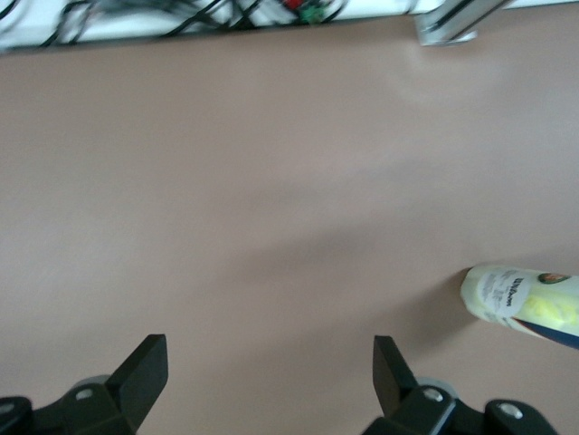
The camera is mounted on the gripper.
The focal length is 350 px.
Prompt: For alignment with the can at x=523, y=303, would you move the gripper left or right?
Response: Right.

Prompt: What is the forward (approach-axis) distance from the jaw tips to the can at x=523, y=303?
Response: Approximately 21.9cm.

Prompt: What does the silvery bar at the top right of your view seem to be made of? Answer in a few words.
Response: Shiny metal, perhaps aluminium

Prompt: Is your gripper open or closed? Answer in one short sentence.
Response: Your gripper is open.

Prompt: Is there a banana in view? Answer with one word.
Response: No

